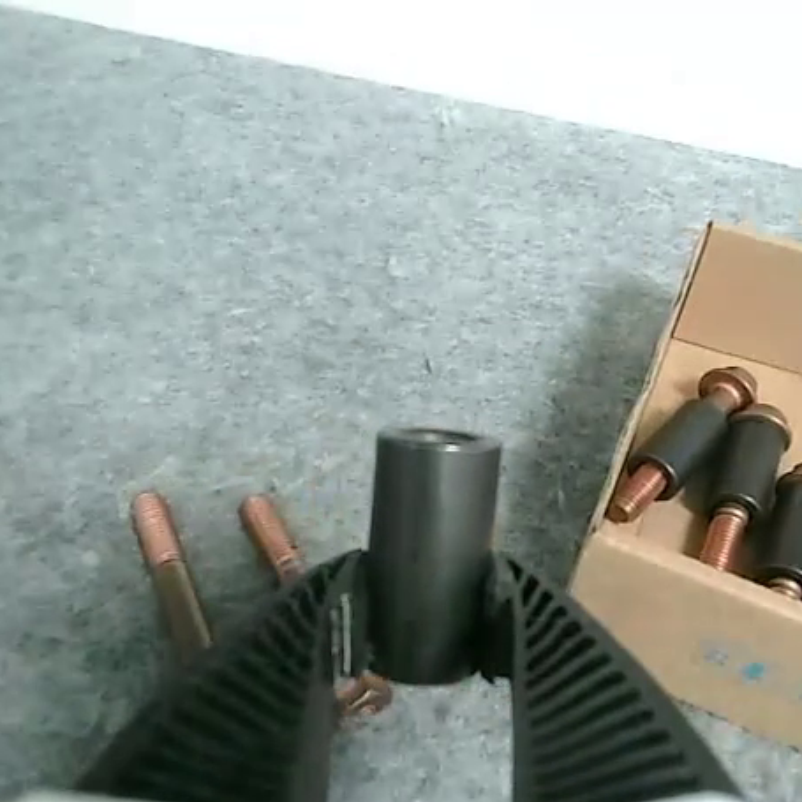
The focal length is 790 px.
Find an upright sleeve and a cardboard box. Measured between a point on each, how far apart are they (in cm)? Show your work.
Upright sleeve: at (432, 519), depth ≈ 11.9 cm
Cardboard box: at (799, 624), depth ≈ 16.7 cm
Offset across the image ≈ 8.0 cm
Depth offset = 16.7 − 11.9 = 4.8 cm
Total distance = √(offset across the image² + depth offset²) = √(8.0² + 4.8²) = 9.3 cm
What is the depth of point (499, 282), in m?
0.324
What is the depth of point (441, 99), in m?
0.434
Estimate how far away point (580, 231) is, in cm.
35.8
